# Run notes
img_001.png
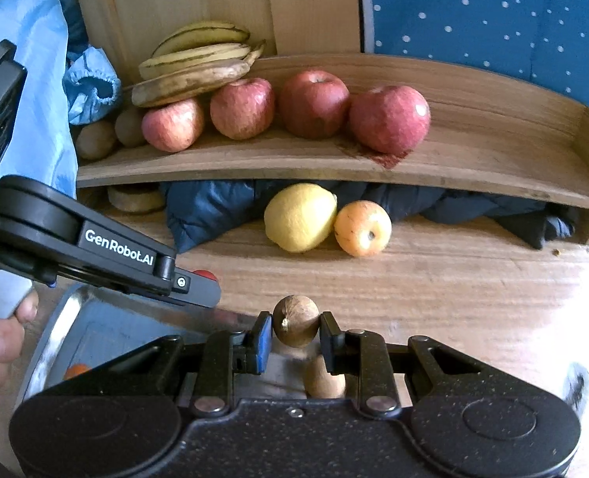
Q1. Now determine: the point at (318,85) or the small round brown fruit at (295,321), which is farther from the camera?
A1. the point at (318,85)

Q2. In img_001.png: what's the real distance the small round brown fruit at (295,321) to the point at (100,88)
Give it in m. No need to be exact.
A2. around 0.34 m

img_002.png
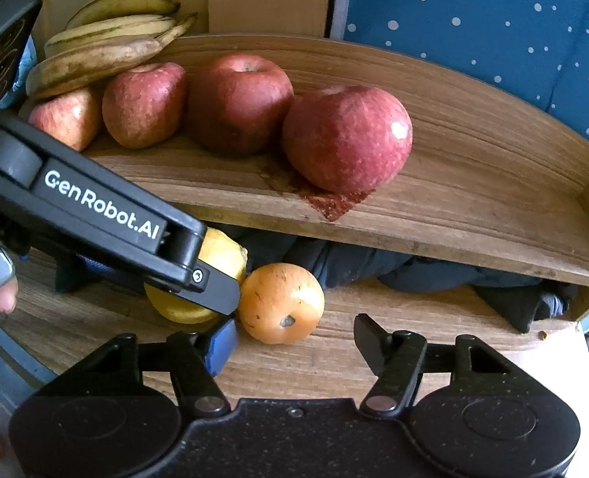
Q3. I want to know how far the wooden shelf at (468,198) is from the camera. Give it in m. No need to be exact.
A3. around 0.17 m

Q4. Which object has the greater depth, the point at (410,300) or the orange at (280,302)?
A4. the point at (410,300)

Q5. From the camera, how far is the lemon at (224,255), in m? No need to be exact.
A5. around 0.15 m

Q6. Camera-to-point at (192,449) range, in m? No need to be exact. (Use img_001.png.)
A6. around 0.04 m

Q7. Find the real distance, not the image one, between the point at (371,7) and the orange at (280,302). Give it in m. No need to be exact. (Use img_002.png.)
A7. around 0.20 m

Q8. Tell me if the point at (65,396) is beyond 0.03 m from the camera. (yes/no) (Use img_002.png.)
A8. yes

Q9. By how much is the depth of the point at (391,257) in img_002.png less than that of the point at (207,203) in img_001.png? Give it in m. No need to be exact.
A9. 0.10 m

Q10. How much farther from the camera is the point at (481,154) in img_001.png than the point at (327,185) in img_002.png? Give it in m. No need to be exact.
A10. 0.08 m

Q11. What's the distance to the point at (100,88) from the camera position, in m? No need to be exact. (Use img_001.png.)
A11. around 0.26 m

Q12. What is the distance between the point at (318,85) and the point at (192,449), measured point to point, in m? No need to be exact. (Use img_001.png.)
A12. around 0.25 m

